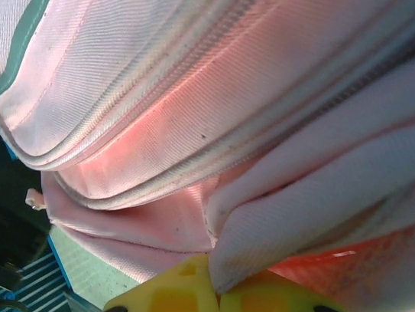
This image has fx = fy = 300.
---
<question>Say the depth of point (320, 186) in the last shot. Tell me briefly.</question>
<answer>It's about 6.7 cm away.</answer>
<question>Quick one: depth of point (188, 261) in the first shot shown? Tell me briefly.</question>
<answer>I'd say 8.5 cm.</answer>
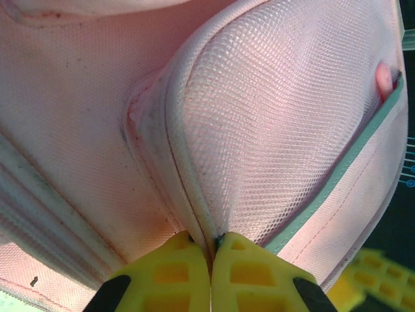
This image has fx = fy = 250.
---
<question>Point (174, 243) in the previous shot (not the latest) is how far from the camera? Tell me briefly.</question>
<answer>Roughly 12.7 cm.</answer>
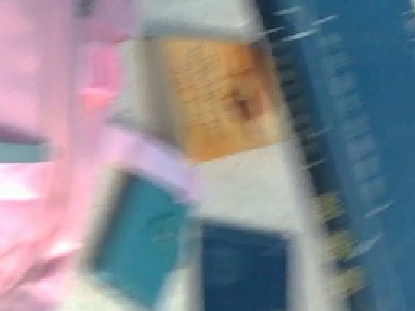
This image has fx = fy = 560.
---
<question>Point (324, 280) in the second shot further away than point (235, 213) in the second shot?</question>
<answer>yep</answer>
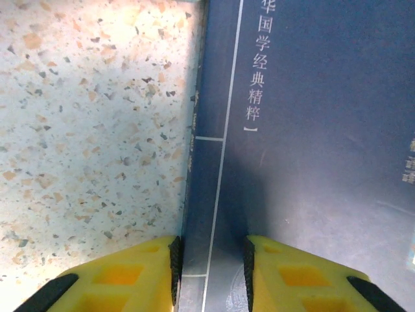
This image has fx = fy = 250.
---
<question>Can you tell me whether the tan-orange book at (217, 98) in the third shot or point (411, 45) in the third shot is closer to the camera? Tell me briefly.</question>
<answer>That's point (411, 45) in the third shot.</answer>
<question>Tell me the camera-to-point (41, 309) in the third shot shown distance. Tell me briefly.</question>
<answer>Around 28.1 cm.</answer>
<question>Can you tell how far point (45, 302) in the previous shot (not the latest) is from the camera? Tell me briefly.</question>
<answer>Looks like 28.5 cm.</answer>
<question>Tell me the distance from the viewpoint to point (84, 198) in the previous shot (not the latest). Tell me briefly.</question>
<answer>Point (84, 198) in the previous shot (not the latest) sits about 31.5 cm away.</answer>
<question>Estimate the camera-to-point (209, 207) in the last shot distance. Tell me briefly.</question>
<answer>It's 8.6 cm away.</answer>
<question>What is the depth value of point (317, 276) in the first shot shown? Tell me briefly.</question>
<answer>It's about 8.5 cm away.</answer>
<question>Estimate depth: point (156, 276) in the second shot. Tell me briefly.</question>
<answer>Depth: 6.6 cm.</answer>
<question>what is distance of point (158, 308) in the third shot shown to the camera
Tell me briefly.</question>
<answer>Close to 42.9 cm.</answer>
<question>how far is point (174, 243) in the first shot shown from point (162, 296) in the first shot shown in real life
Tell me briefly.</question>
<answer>Around 5.8 cm.</answer>
